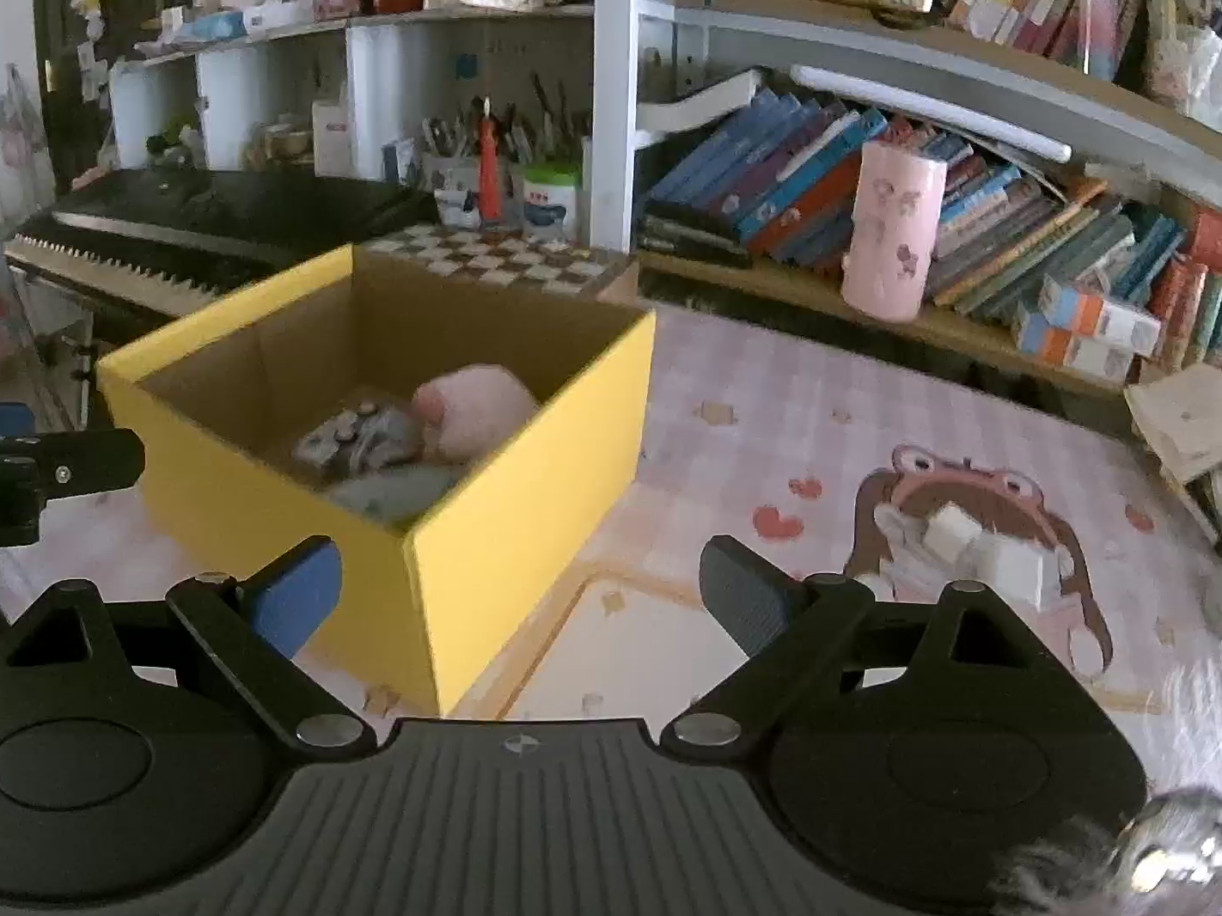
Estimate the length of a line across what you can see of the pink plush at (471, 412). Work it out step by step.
Real span ~ 6.5 cm
Edge pixels: (421, 431), (530, 392)
Apparent span = sqrt((530 - 421)**2 + (431 - 392)**2) = 116 px
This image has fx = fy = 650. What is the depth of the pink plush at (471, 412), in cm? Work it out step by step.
Distance from the camera = focal length * real span / apparent span = 650 * 6.5 / 116 = 36.4 cm
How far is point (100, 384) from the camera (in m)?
0.310
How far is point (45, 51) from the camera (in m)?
1.631
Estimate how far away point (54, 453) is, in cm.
14.1
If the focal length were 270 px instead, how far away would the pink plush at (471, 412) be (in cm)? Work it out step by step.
Distance from the camera = focal length * real span / apparent span = 270 * 6.5 / 116 = 15.1 cm
